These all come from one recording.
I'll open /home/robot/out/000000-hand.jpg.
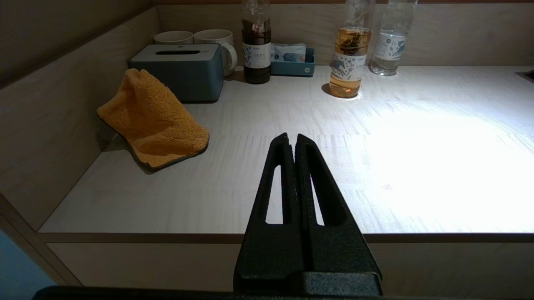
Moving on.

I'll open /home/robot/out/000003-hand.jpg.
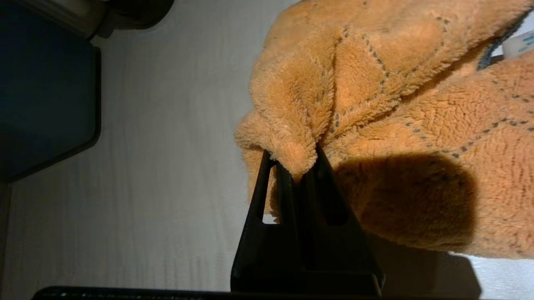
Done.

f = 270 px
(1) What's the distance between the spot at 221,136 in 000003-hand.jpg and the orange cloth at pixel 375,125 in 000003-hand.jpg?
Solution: 11.4 cm
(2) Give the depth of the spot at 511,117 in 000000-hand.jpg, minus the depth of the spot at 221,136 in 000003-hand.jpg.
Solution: 31.4 cm
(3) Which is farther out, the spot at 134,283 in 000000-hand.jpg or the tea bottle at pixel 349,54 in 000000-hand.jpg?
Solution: The tea bottle at pixel 349,54 in 000000-hand.jpg
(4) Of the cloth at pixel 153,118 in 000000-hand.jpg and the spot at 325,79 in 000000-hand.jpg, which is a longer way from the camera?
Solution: The spot at 325,79 in 000000-hand.jpg
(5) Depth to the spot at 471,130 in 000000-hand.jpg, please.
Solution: 47.9 cm
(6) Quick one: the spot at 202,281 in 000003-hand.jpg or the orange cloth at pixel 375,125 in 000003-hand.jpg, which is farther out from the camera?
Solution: The spot at 202,281 in 000003-hand.jpg
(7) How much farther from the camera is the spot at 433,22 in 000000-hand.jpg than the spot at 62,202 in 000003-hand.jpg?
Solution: 37.5 cm
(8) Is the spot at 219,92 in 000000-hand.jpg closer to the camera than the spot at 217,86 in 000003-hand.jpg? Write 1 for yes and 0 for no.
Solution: 0
